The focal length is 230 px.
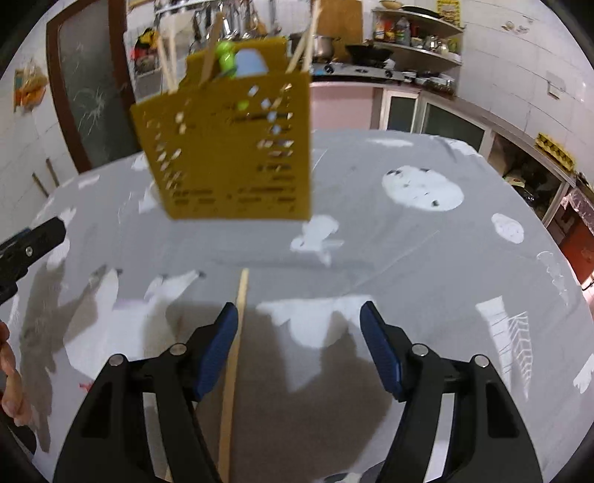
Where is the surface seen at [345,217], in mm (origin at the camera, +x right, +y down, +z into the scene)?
(44, -24, 208)

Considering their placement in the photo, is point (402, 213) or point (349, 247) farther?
point (402, 213)

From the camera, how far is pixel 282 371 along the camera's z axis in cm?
12.1

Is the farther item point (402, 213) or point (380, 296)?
point (402, 213)

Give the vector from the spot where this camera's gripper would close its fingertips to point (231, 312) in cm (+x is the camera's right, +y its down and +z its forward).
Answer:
(-3.4, -0.3, -2.3)

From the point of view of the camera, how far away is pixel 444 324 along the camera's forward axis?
5.16 inches

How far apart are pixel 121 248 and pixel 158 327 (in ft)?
0.386

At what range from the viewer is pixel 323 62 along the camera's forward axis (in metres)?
0.954

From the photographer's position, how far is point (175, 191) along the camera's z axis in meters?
0.195

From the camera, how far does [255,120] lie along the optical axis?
14.6 centimetres

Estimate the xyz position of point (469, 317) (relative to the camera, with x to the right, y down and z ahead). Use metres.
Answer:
(0.130, 0.056, 0.131)

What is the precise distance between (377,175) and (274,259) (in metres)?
0.168

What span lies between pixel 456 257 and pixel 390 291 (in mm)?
80

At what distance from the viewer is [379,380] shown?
0.370ft

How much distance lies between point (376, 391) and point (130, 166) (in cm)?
48.6

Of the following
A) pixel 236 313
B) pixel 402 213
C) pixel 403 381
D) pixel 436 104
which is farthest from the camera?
pixel 436 104

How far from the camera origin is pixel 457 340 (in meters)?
0.121

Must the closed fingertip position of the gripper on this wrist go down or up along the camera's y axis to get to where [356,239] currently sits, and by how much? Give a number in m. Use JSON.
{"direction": "up", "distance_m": 0.041}

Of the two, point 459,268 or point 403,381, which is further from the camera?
point 459,268

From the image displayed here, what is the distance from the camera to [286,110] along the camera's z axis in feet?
0.459

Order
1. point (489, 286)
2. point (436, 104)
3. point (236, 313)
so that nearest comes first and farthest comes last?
point (236, 313) < point (489, 286) < point (436, 104)

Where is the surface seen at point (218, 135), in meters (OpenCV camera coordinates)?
(-0.061, -0.083, 0.154)

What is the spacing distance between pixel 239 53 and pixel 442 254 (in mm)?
260

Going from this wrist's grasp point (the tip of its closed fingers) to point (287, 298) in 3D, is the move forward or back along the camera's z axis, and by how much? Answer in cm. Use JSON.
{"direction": "forward", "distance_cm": 2.6}

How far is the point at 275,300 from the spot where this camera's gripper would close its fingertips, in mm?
30

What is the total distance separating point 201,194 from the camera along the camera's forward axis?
19.6 centimetres

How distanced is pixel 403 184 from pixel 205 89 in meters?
0.226
